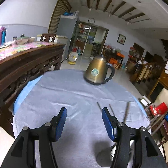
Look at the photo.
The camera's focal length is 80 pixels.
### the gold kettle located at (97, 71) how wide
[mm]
Around 211 mm.

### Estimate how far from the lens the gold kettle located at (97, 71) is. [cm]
Around 55.7 cm.

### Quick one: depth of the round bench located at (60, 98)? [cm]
Around 40.2 cm.

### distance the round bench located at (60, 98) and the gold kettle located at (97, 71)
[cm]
Around 31.9 cm.

